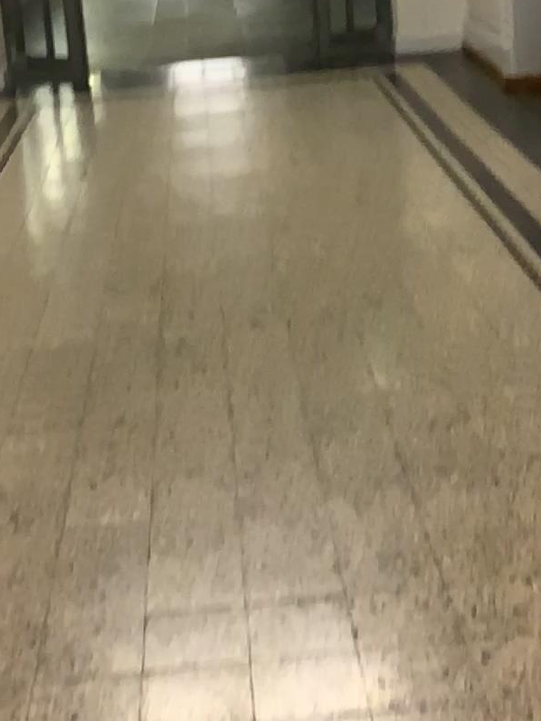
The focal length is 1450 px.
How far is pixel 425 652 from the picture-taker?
2.73 m

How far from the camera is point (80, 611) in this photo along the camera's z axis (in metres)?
2.95

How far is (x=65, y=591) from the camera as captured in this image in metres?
3.03

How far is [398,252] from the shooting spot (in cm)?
500

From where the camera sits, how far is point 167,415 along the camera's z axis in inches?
151

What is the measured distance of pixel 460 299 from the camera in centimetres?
451

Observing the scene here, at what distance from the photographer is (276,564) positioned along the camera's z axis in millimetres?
3069

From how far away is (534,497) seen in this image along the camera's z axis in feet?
10.7
